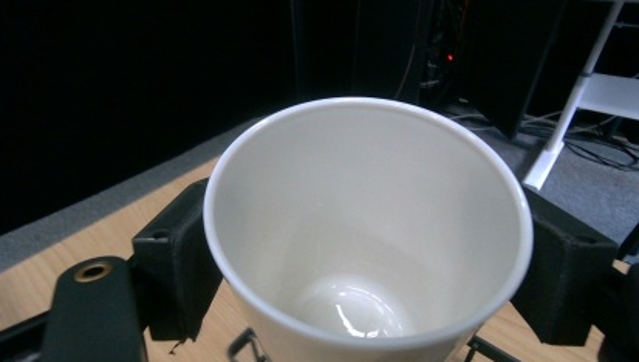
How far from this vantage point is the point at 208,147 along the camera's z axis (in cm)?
120.6

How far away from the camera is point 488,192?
0.271 feet

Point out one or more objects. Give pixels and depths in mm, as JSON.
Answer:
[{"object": "glossy round white paper cup", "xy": [370, 228], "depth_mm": 126}]

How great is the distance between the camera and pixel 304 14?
4.041ft

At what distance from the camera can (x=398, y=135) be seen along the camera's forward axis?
0.317 ft

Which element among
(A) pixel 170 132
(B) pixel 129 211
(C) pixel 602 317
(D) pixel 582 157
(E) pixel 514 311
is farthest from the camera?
(D) pixel 582 157

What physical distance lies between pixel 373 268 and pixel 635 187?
1.724 metres

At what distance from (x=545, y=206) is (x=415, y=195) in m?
0.036

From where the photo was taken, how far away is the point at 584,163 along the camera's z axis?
147.8 cm

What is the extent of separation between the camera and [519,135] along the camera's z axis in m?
1.697

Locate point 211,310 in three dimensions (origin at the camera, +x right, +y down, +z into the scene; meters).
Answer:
(-0.098, 0.117, 0.303)

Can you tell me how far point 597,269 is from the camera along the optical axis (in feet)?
0.215

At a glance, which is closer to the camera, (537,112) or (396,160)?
(396,160)

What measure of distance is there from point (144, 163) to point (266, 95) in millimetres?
513

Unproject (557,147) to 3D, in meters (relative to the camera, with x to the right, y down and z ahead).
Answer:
(1.059, -0.148, 1.489)

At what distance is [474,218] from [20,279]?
0.433 meters

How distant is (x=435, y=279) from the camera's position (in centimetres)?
10.7

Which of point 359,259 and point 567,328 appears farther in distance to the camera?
point 359,259
